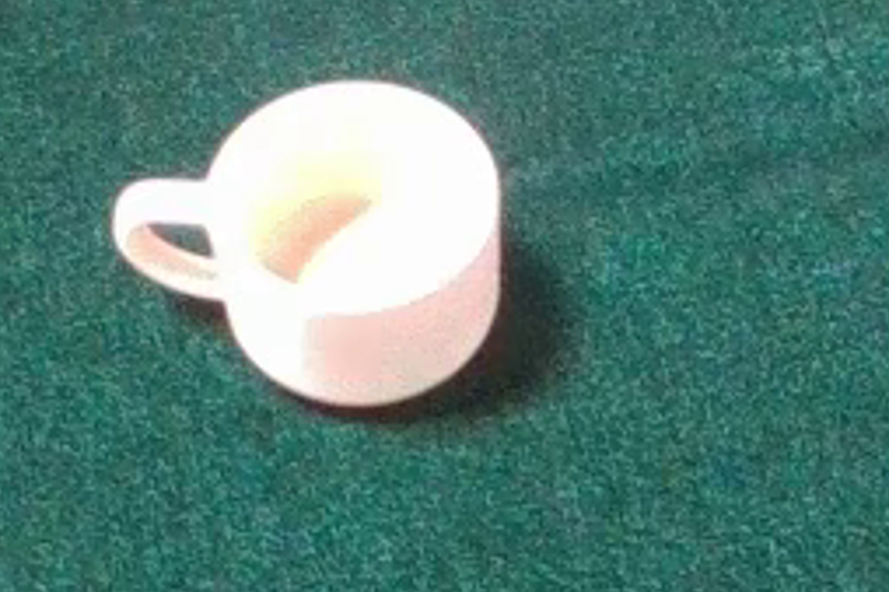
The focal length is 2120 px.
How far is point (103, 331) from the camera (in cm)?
44.1
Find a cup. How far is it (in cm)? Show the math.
Location: (355, 246)
Edge pixels: (229, 136), (485, 344)
Span in pixels = √((485 - 229)² + (344 - 136)²) = 330 px
Real span ≈ 6.5 cm
Distance from the camera = focal length × real span / span in pixels = 2120 × 6.5 / 330 = 41.8 cm
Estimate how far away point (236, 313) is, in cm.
42.4
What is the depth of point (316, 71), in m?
0.478
